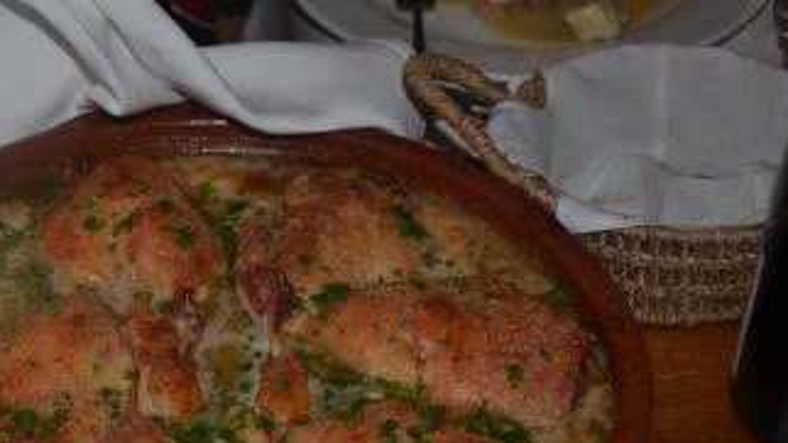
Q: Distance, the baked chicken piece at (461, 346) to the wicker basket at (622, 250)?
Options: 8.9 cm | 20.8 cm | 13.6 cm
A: 13.6 cm
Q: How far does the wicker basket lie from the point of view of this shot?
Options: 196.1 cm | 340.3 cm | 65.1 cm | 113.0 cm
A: 113.0 cm
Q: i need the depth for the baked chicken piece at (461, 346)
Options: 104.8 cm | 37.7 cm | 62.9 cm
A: 104.8 cm
